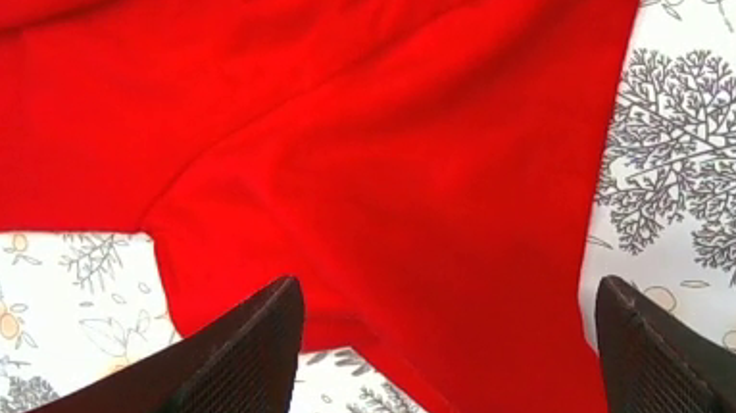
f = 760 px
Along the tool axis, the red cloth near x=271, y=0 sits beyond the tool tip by 0.121 m.
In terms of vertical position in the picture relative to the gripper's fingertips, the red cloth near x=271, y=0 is further up.
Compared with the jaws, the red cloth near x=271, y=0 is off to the left.
